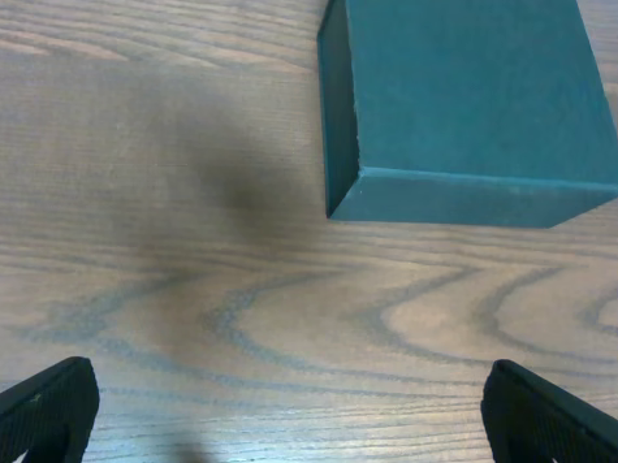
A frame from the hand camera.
Query: From where this photo was taken, how far away is point (x=139, y=176)?
Result: 31.1 centimeters
Query: What's the distance between point (x=346, y=233) and point (x=139, y=176)?
Result: 16.4 centimeters
Query: depth of point (x=199, y=354)
Result: 28.2 centimeters
Query: How far is point (x=489, y=94) to point (x=510, y=288)?
Result: 15.6 centimeters
Query: Pick the nearer of point (x=346, y=233) and point (x=238, y=362).
Result: point (x=238, y=362)
Query: Which is the more distant of point (x=510, y=288) and point (x=489, y=94)?
Result: point (x=510, y=288)
Query: How far does point (x=243, y=159) lie from the point of view of this shot?
Result: 33.5 centimeters
Query: Distance, point (x=243, y=159) to point (x=238, y=362)?
Result: 15.5 centimeters
